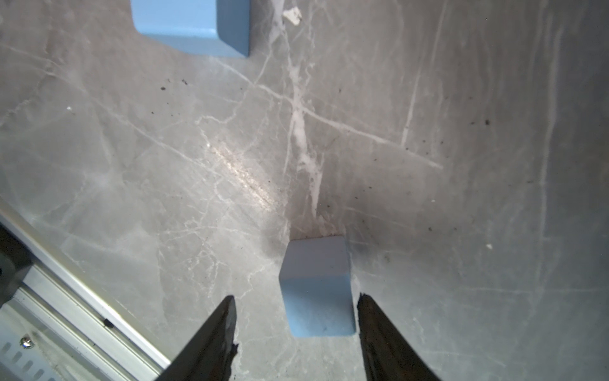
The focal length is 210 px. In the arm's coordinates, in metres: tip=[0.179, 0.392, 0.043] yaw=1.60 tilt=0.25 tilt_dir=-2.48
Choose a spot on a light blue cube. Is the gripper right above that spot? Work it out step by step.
Light blue cube: pixel (316, 287)
Going straight down, the gripper lands at: (295, 306)
Gap right in the image ≈ 0.009 m
Gap up in the image ≈ 0.012 m
Image right, in the arm's axes = (cos(yaw), sin(yaw)) = (cos(1.60), sin(1.60)) = (-0.029, 1.000)
Image up, in the arm's axes = (-sin(yaw), cos(yaw)) = (-1.000, -0.029)
Move = gap right × image right + gap up × image up = 0.009 × (-0.029, 1.000) + 0.012 × (-1.000, -0.029) = (-0.012, 0.009) m
Target = tip + move = (0.179, 0.392) + (-0.012, 0.009) = (0.167, 0.401) m
Distance to move = √((-0.012)² + 0.009²) = 0.015 m
Lined up (within 0.02 m)? 0.015 < 0.02, so yes
